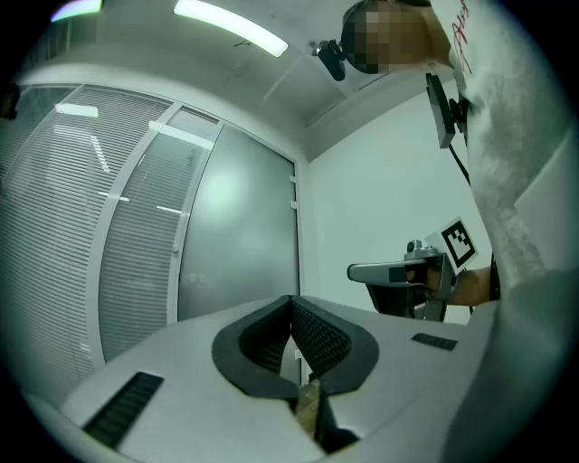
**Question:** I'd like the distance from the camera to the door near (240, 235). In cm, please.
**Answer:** 87 centimetres

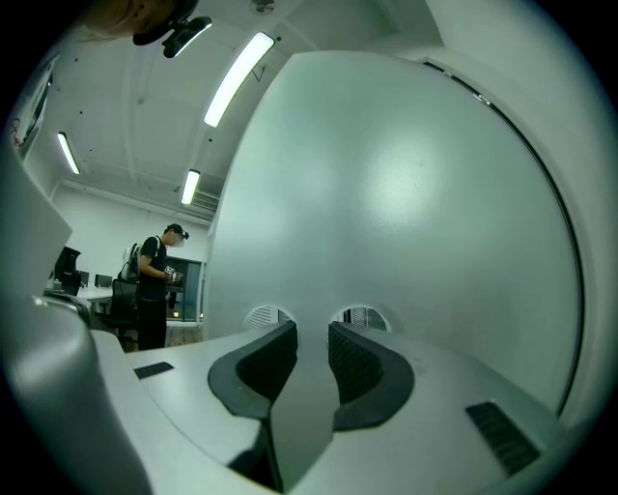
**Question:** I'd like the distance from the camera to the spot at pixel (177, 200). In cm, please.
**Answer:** 299 centimetres

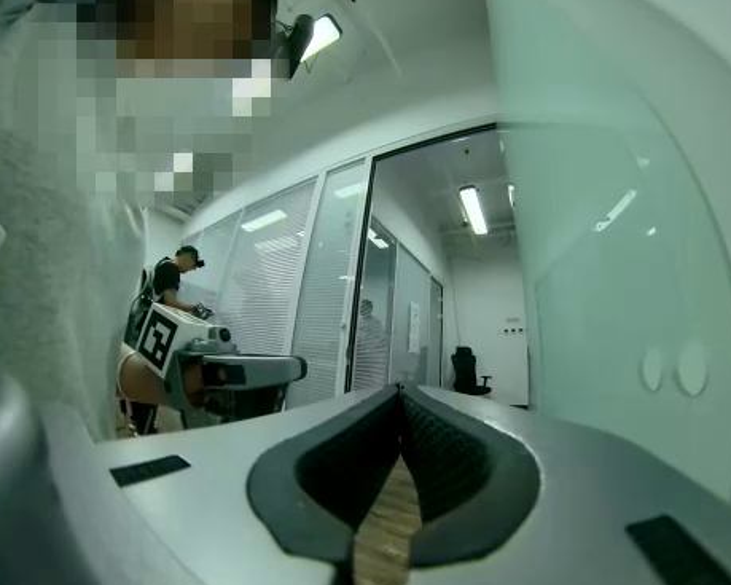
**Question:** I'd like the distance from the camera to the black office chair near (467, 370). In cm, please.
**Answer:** 379 centimetres

